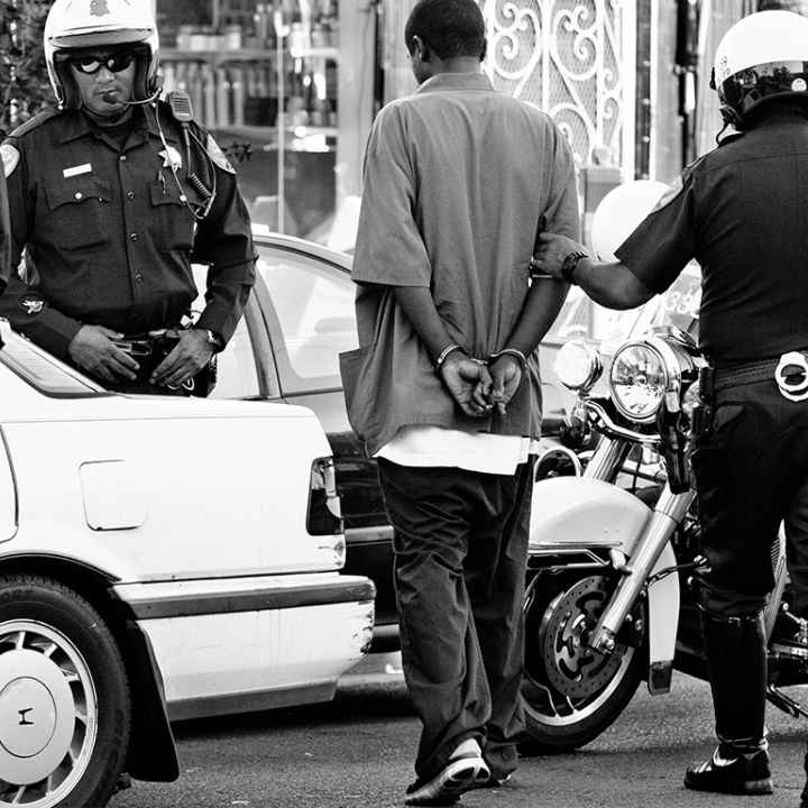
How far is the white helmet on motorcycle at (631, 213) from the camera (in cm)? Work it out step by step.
Edge pixels: (657, 181), (597, 257)
True size ≈ 28.5 cm
Size in the image = √((657 - 597)² + (257 - 181)²) = 97 px
Focal length ≈ 4160 px
Depth = focal length × true size / size in the image = 4160 × 28.5 / 97 = 1222.3 cm
